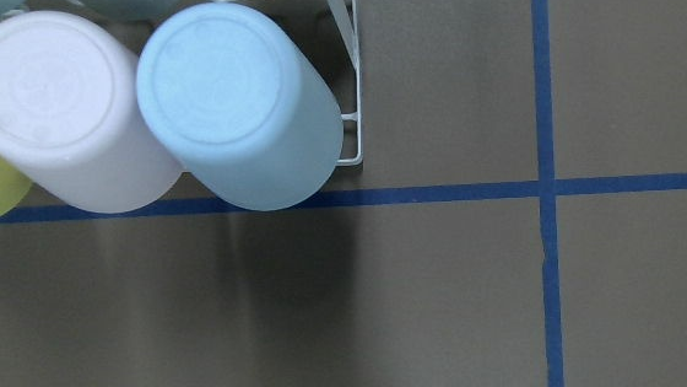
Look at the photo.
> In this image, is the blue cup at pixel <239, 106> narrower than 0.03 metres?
no
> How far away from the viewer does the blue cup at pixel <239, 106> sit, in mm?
approx. 192 millimetres
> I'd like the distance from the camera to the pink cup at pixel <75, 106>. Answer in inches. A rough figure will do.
approx. 8 inches
